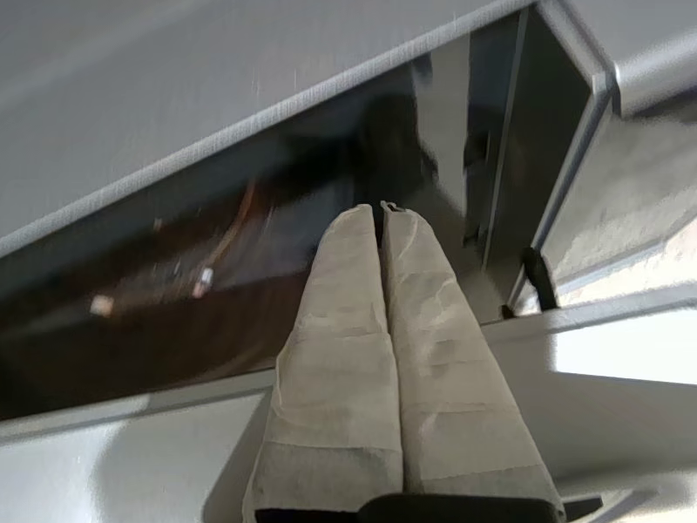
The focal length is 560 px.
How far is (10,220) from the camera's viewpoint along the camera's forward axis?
0.123 meters

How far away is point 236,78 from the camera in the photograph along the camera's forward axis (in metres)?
0.119

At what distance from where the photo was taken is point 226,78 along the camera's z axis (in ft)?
0.391

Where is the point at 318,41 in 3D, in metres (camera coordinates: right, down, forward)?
(-0.007, -0.047, 0.118)

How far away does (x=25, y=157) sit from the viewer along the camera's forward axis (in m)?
0.126

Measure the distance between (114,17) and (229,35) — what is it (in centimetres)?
3.2

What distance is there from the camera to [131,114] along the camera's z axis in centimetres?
12.2

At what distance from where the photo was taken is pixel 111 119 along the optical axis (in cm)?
12.3

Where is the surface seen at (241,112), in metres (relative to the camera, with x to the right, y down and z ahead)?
(-0.023, -0.031, 0.117)

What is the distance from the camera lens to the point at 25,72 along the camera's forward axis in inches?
5.24

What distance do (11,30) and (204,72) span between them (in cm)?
6.0

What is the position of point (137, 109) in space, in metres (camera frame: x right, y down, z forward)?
(-0.047, -0.034, 0.122)

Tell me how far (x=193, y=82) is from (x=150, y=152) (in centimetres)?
1.8

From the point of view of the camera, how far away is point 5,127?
0.427 ft

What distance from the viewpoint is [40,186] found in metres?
0.123
